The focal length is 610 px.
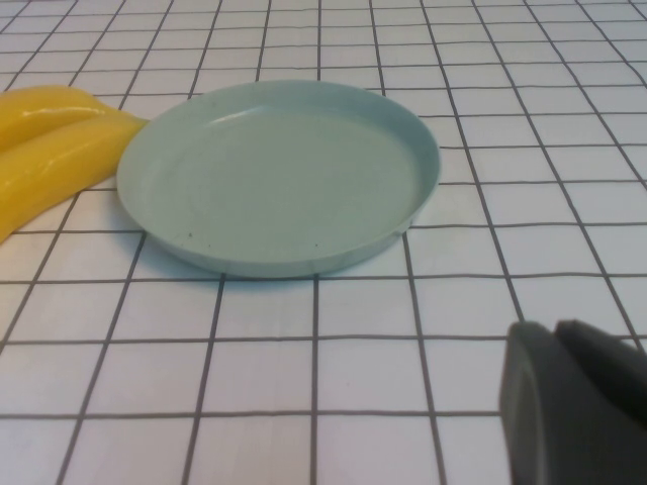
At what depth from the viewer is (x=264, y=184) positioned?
1.268ft

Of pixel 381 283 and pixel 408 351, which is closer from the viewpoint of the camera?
pixel 408 351

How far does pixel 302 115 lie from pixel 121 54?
20.1cm

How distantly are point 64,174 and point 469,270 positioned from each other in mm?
239

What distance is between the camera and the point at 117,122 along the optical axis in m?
0.395

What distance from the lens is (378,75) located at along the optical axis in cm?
49.9

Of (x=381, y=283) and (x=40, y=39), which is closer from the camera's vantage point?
(x=381, y=283)

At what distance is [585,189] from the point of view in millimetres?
379

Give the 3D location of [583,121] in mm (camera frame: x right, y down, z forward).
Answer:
(185, -95, 437)

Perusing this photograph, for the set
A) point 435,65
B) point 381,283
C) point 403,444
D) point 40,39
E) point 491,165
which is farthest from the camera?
point 40,39

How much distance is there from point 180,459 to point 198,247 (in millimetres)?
128

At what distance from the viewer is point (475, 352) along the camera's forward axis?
0.940 feet

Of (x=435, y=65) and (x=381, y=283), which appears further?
(x=435, y=65)

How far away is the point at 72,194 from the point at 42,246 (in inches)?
1.76

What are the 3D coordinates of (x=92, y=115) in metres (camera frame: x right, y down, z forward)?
(-0.150, -0.092, 0.405)

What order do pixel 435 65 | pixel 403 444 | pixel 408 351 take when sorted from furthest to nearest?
pixel 435 65, pixel 408 351, pixel 403 444

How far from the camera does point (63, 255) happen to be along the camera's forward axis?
1.136ft

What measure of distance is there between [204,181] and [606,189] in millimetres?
248

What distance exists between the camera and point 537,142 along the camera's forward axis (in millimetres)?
419

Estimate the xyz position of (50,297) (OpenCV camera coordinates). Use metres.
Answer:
(-0.141, 0.022, 0.322)

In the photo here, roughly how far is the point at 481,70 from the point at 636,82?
0.384 feet

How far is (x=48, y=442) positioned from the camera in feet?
0.850

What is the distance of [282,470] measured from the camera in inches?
9.65
